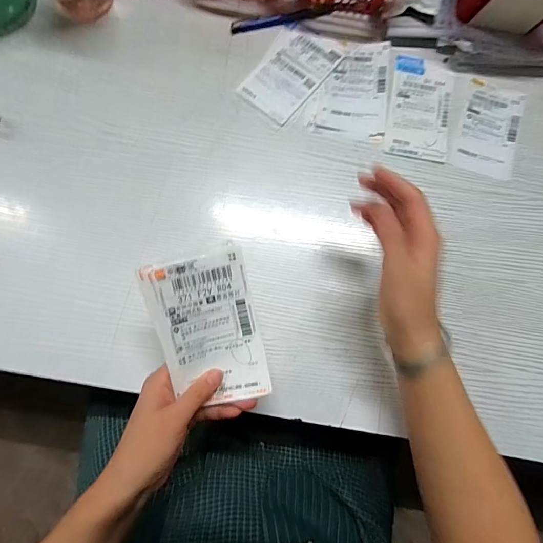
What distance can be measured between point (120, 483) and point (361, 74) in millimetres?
509

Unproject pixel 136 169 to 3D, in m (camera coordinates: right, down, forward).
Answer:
(-0.165, -0.124, 0.439)

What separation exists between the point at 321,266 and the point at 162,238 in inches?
7.49

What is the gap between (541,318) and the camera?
1.341ft

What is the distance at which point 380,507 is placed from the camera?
451 millimetres

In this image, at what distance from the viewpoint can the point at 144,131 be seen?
0.450m

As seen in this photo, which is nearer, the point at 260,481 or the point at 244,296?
the point at 244,296

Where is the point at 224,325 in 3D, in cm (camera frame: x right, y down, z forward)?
(-4.2, 4.7, 31.9)

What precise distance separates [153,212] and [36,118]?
0.620ft

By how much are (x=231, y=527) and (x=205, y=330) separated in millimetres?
232

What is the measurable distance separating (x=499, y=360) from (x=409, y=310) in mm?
195

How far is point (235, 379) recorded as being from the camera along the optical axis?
0.322 m

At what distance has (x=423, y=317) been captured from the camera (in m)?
0.288

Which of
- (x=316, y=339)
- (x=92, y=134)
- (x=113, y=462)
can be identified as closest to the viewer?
(x=113, y=462)

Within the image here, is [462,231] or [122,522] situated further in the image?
[462,231]

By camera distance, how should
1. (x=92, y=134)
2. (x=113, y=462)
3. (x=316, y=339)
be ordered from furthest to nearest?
(x=92, y=134)
(x=316, y=339)
(x=113, y=462)

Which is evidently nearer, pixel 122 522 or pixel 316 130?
pixel 122 522

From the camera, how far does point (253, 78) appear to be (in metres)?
0.456

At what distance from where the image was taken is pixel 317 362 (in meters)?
0.398

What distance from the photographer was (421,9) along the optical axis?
1.467 feet

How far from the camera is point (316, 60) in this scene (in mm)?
461

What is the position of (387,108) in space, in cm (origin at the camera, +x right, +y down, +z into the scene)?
(14.6, -20.7, 44.9)

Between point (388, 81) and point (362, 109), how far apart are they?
51mm
